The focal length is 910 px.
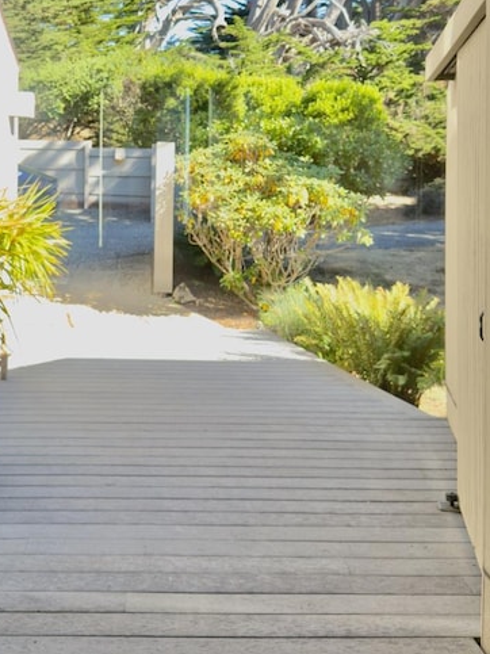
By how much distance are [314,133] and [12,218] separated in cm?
801

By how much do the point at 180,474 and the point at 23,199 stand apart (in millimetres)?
2349

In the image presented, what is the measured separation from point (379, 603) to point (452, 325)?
243 cm

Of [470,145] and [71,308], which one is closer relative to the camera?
[470,145]

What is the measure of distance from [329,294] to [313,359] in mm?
1372

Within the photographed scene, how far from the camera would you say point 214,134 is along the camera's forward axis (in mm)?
12309

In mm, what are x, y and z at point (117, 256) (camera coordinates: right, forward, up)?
(-1656, 11646, 912)

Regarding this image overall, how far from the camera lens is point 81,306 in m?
11.7

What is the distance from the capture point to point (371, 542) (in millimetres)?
3467

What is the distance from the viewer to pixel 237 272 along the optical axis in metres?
11.8

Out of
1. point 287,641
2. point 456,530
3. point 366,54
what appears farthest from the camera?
point 366,54

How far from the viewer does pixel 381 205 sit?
42.0 feet

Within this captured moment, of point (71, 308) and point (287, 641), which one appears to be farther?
point (71, 308)

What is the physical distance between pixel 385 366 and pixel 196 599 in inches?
202

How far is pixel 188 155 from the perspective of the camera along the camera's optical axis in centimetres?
1201

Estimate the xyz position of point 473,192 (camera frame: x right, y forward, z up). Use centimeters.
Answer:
(92, 374, 55)

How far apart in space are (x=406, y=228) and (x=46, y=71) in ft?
18.1

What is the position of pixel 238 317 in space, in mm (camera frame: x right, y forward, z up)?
(-85, 11882, 130)

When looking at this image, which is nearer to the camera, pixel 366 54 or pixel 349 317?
pixel 349 317

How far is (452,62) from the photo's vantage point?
4.62 metres

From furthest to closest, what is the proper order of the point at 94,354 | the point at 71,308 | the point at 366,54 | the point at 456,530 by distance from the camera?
the point at 366,54, the point at 71,308, the point at 94,354, the point at 456,530

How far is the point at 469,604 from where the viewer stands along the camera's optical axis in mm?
2953

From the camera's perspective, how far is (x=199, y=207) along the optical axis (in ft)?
38.6
